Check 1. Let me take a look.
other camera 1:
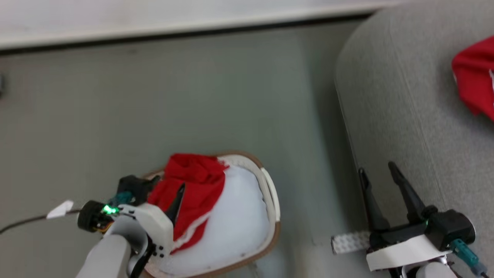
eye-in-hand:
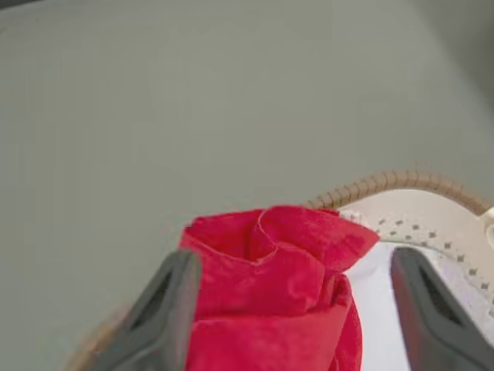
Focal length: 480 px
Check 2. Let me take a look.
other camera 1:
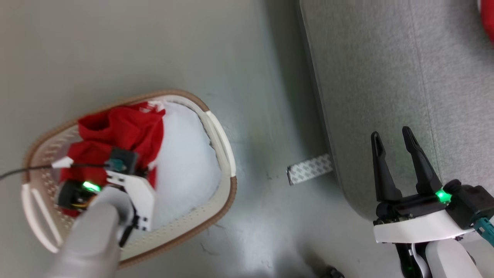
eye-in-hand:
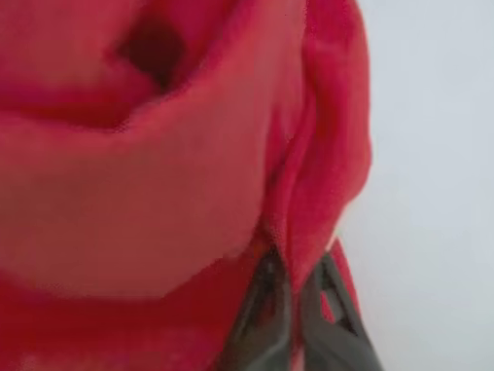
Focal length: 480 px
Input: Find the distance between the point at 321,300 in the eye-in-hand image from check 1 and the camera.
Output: approx. 277 mm
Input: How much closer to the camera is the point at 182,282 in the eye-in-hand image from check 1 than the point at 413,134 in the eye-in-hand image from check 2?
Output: 49 mm
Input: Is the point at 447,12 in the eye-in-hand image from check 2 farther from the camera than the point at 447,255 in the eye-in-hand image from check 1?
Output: nope
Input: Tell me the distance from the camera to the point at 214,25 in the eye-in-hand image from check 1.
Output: approx. 562 mm
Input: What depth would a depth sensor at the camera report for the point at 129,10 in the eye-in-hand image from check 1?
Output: approx. 566 mm
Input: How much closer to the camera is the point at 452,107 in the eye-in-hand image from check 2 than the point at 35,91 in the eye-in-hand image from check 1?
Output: 364 mm
